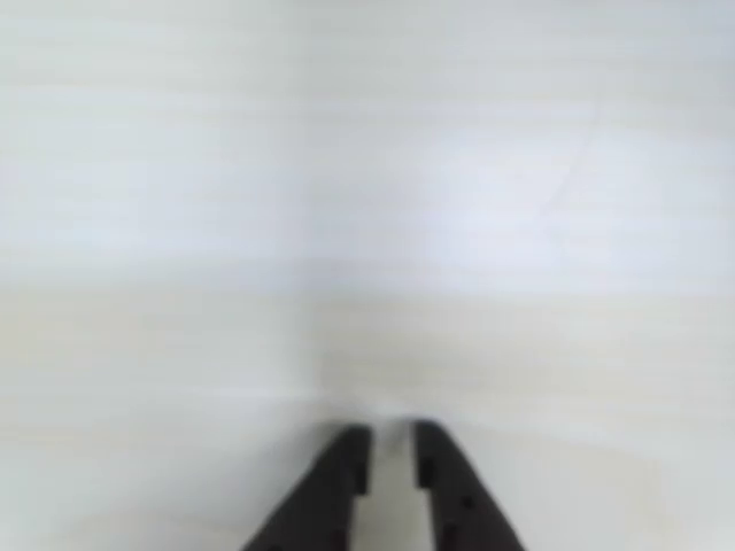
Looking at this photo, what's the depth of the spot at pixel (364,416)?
The spot at pixel (364,416) sits about 11.9 cm away.
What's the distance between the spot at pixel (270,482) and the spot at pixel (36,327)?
About 8.5 cm, straight-line.
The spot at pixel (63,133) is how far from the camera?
The camera is 12.1 cm from the spot at pixel (63,133).
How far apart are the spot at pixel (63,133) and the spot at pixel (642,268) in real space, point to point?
Around 17.8 cm.
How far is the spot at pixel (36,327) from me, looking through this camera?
12.2 cm from the camera.
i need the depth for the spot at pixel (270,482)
Roughly 12.0 cm from the viewpoint.
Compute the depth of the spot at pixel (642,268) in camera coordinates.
It's roughly 11.8 cm from the lens.
